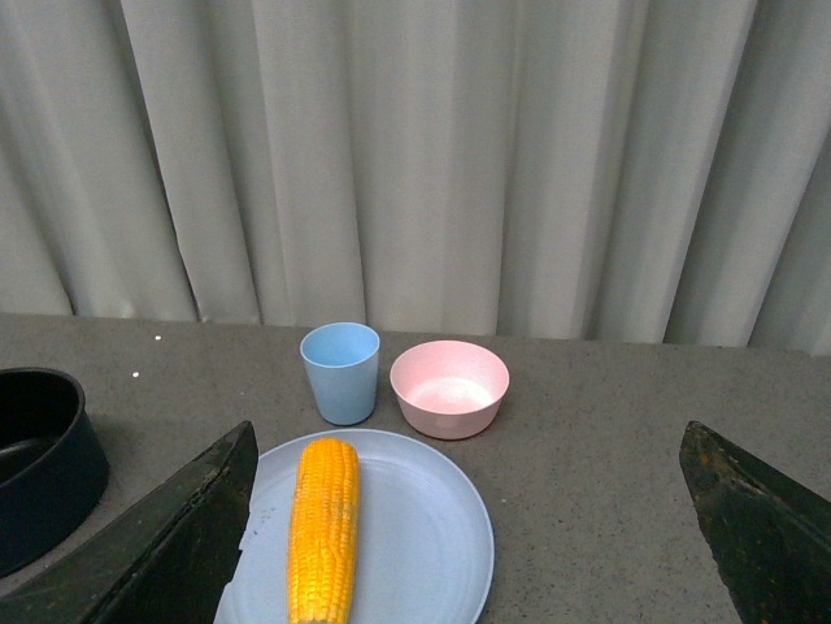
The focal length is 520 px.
1. My fingers vs the corn: how far apart, left to right? A rough figure will do.
Just about 7 cm to the left.
2. how far away is the corn from the camera in this shot
A rough figure will do.
Close to 36 cm.
